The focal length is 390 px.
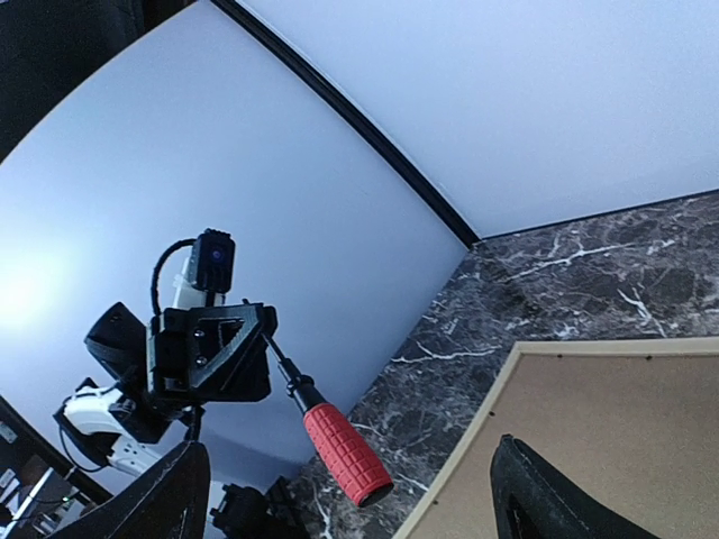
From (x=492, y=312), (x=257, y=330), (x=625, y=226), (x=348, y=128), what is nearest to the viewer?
(x=257, y=330)

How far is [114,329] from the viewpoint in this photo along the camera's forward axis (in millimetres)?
307

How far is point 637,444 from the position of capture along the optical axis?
25.3cm

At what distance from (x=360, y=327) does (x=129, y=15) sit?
10.805 ft

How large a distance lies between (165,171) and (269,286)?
1.062 feet

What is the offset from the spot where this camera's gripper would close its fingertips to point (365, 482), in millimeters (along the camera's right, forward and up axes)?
(7, 59, -42)

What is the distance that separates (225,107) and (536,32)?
63.4 centimetres

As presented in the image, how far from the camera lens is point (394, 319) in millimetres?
861

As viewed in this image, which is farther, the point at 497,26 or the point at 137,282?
the point at 137,282

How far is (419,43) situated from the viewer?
582 mm

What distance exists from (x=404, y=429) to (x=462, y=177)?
533mm

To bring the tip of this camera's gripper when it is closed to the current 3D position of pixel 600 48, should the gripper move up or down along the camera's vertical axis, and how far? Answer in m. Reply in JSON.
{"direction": "up", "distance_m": 0.345}

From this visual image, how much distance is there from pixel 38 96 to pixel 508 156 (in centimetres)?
341.7

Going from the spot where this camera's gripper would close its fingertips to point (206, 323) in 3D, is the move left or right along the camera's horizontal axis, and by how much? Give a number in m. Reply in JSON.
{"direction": "left", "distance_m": 0.107}

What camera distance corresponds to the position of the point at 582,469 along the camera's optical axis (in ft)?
0.925

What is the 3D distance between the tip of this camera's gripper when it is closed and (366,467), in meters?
0.075

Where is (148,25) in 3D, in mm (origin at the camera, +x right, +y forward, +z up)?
(-1634, 2400, 1994)

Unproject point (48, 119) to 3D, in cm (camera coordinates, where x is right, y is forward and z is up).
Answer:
(-65.4, 61.5, 32.8)

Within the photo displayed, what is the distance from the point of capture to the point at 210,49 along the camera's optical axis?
2.488 feet

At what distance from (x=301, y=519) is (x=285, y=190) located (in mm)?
650

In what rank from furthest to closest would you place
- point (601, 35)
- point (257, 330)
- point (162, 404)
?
point (601, 35), point (162, 404), point (257, 330)

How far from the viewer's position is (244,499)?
20.13 inches

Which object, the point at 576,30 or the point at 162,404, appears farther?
the point at 576,30

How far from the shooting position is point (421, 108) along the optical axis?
2.351ft

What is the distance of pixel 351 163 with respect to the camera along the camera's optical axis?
860 mm

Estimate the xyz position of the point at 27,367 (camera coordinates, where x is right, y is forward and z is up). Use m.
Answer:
(-0.649, 0.569, -0.197)

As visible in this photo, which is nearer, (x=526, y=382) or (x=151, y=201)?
(x=526, y=382)
